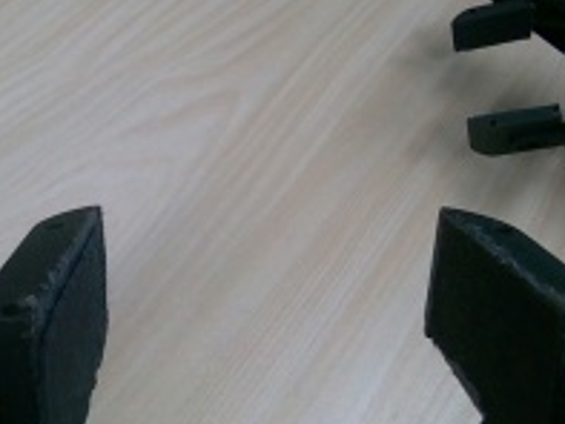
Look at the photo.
- As seen in the photo, which lies farther from the camera: the surface at (44, 419) or the surface at (162, 199)?
= surface at (162, 199)
- What's the range from the camera to the surface at (302, 350)? Give it in m. Leave out the unit.
= 0.250
- Q: distance between the surface at (24, 339) and the surface at (359, 373)? Give it in m. Leave out the unit.
= 0.205
- please estimate depth for the surface at (24, 339)
Give it in m. Leave out the unit.
= 0.066
- How far from the camera would you say the surface at (205, 233) is? Give it in m. Leave out the unit.
= 0.259
- Tell me how far it is between the surface at (557, 313) and the surface at (205, 233). Give it in m. Leave out the unit.
= 0.194
